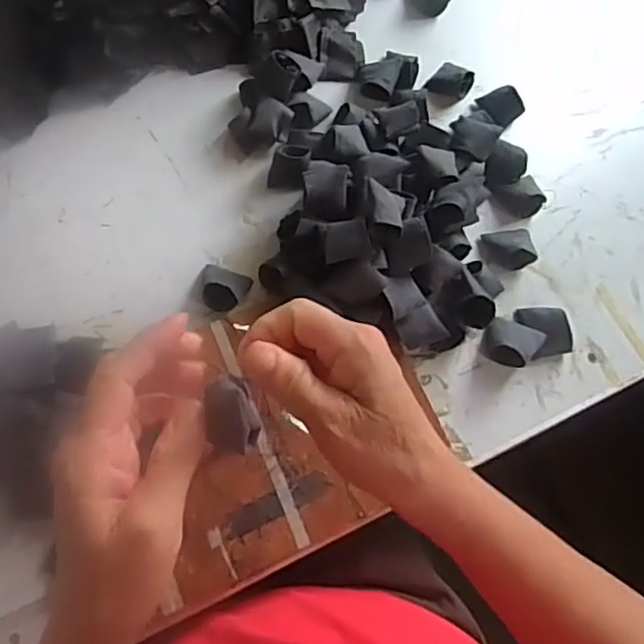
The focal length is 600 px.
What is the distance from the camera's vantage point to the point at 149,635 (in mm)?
440

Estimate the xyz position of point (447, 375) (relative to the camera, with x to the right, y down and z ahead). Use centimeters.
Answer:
(10.0, 3.9, 53.1)

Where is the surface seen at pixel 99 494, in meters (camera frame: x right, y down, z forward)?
(-0.091, 0.068, 0.249)

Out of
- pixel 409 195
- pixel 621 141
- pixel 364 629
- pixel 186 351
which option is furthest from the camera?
pixel 621 141

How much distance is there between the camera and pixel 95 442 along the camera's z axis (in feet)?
0.821

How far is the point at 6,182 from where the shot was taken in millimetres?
497

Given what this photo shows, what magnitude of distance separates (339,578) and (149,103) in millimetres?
448

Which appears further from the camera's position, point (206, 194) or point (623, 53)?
point (623, 53)

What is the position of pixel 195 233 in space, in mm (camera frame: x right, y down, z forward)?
(-113, -80, 520)

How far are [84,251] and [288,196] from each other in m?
0.188

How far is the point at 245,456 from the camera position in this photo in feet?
1.560

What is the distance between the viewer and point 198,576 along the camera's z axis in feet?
1.493

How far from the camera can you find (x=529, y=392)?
53.8 centimetres

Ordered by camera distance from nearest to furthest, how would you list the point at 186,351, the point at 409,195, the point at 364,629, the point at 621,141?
the point at 186,351
the point at 364,629
the point at 409,195
the point at 621,141

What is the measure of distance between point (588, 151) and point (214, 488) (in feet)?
1.535

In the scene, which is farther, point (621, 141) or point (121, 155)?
point (621, 141)

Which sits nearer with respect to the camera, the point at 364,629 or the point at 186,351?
the point at 186,351

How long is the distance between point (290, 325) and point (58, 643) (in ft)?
0.530

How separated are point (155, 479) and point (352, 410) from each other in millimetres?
90

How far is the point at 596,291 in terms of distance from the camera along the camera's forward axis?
573mm

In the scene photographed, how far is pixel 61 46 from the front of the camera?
479 mm

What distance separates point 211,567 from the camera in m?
0.459

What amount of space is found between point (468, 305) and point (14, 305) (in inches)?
14.71
